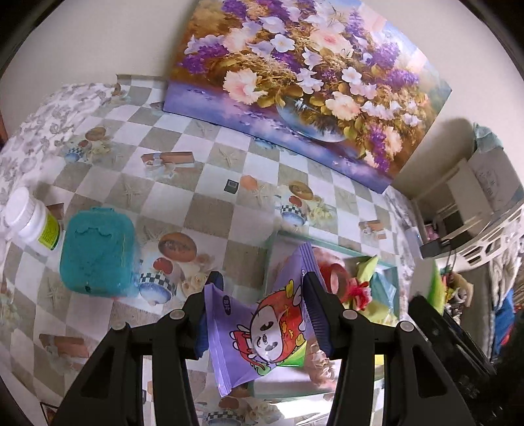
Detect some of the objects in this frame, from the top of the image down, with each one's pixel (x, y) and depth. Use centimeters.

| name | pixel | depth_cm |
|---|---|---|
| red tape roll | [337, 279] | 25.8 |
| blue plastic packet | [383, 291] | 30.5 |

